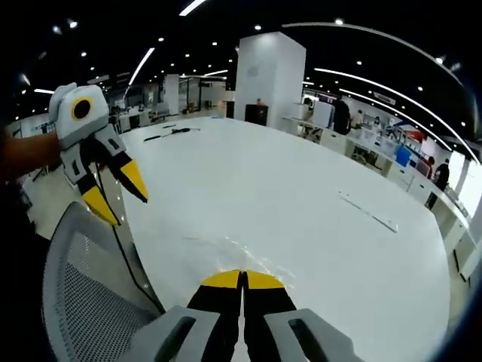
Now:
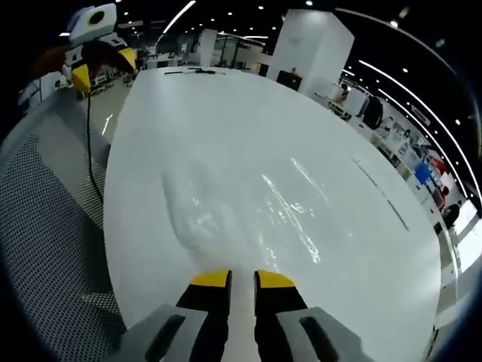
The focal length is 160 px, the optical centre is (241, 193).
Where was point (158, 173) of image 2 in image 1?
[191, 269]
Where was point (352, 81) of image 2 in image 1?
[313, 90]
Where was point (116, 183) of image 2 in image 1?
[160, 283]
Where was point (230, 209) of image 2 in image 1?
hidden
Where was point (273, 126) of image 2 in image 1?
[260, 189]
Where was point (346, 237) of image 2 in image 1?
[337, 270]
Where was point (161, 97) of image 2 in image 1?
[153, 178]
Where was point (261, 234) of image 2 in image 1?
hidden
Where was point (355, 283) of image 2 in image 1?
[350, 299]
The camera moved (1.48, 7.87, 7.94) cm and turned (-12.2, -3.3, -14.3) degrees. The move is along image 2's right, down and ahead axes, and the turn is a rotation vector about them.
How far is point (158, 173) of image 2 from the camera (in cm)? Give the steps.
In image 1: (191, 269)
Lens distortion: too large to triangulate
Estimated depth ~ 18.9 cm
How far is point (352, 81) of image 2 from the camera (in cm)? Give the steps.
In image 1: (313, 90)
Lens distortion: too large to triangulate
Estimated depth ~ 351.7 cm
